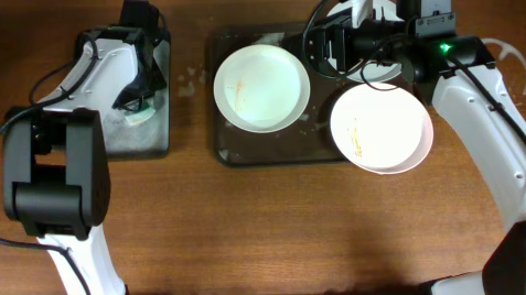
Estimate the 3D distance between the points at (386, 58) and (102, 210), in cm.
40.0
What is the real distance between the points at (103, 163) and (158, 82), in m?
0.35
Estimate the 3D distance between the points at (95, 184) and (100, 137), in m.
0.05
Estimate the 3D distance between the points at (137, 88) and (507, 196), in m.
0.56
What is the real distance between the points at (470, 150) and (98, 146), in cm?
38.5
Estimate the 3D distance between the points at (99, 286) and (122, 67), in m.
0.27
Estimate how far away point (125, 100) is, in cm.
85.2
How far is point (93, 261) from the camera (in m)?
0.58
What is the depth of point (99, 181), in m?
0.53
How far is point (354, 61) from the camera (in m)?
0.69
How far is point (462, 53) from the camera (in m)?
0.56
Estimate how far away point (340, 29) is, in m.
0.66
